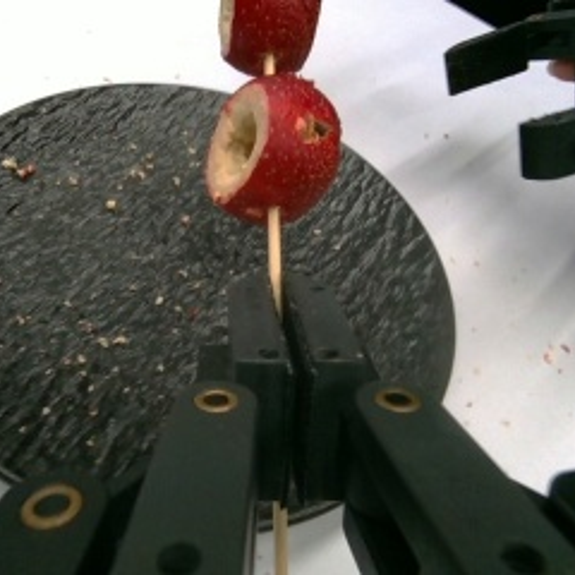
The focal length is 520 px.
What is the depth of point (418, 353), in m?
0.193
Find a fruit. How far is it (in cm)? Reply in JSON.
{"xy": [274, 144], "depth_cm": 8.6}
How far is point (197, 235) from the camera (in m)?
0.221
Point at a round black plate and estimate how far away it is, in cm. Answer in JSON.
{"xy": [63, 269], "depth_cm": 19.5}
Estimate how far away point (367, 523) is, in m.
0.071
